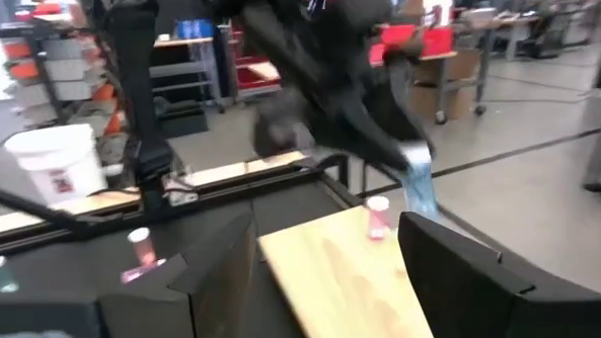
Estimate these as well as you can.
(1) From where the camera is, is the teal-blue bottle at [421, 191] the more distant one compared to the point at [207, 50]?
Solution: no
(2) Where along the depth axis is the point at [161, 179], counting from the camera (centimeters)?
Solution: 66.6 centimeters
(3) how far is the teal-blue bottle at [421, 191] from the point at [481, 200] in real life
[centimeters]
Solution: 224.9 centimeters
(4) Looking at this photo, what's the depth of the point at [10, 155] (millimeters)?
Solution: 3141 millimeters
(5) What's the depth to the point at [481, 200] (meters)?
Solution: 2.209 meters
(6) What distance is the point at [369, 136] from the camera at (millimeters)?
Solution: 254 millimeters
